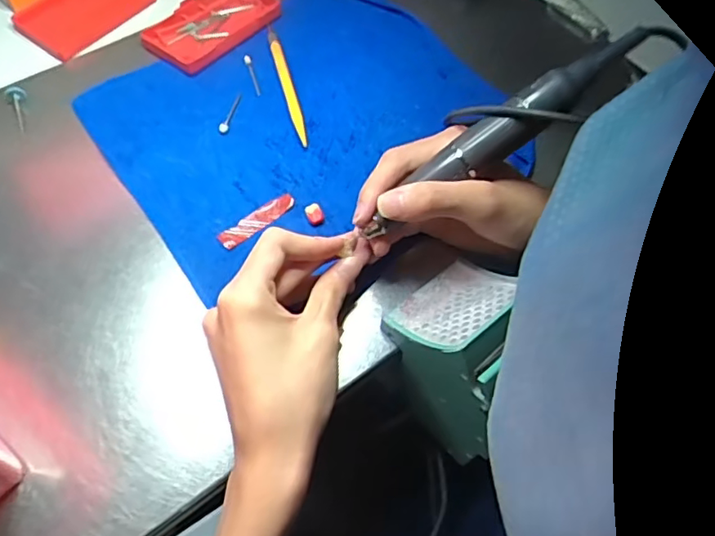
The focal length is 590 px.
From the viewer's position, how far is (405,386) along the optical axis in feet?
1.373

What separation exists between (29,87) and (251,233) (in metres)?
0.246

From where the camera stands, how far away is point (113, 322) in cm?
38.6

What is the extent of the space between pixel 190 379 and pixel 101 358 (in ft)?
0.189

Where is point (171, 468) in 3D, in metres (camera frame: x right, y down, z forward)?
(-0.110, 0.118, 0.348)

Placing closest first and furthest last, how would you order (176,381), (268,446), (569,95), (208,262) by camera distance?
(268,446) → (569,95) → (176,381) → (208,262)

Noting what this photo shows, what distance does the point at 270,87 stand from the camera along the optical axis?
48.4 cm

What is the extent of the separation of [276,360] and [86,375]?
143 mm

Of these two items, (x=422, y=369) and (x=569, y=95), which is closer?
(x=569, y=95)

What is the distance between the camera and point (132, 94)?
47.7 cm

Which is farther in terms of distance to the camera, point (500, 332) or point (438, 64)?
point (438, 64)

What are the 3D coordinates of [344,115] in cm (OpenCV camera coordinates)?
(-1.0, -12.2, 47.2)

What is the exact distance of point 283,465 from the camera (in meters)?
0.292

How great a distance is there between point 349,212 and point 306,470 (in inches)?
7.60

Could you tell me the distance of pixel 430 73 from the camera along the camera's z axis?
49.8cm

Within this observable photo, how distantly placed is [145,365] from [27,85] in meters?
0.281

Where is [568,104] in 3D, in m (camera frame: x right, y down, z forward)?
(0.118, -0.091, 0.330)

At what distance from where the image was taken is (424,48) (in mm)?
507

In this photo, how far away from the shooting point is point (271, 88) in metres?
0.482

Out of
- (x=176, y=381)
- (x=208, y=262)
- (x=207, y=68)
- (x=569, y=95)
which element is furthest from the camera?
(x=207, y=68)

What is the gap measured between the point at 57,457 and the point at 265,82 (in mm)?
316

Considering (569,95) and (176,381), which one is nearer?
(569,95)

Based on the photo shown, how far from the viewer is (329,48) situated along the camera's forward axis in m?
0.503
